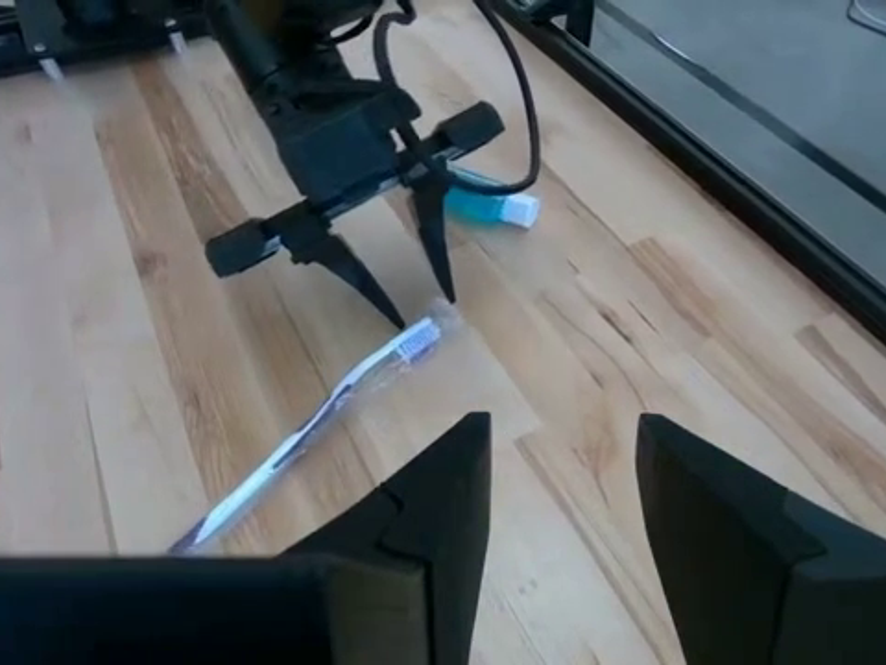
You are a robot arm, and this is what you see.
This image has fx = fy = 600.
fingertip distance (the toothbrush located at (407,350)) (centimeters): 27.0
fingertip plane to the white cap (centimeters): 33.7
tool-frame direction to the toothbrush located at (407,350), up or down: down
